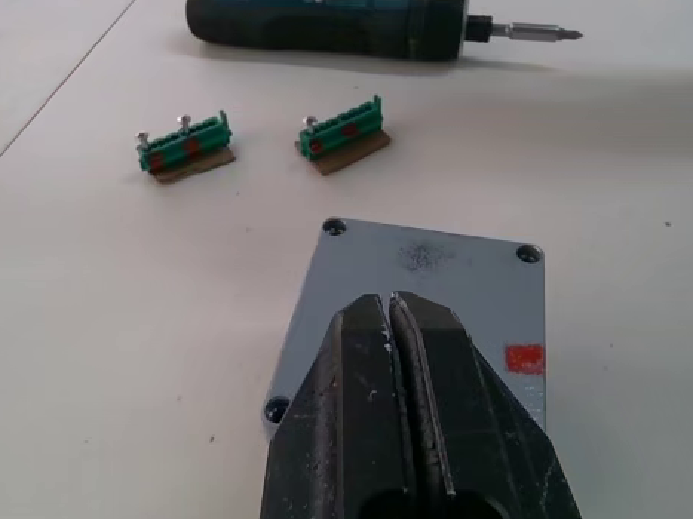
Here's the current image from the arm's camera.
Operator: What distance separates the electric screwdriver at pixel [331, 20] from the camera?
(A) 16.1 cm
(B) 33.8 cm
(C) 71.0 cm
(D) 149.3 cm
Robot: (B) 33.8 cm
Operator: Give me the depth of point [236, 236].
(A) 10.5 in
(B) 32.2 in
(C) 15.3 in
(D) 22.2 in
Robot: (A) 10.5 in
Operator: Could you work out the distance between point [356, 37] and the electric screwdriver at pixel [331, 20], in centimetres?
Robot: 1.8 cm
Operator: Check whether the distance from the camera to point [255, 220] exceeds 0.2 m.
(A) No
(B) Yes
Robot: (B) Yes
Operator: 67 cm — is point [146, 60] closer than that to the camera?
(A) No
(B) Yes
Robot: (B) Yes
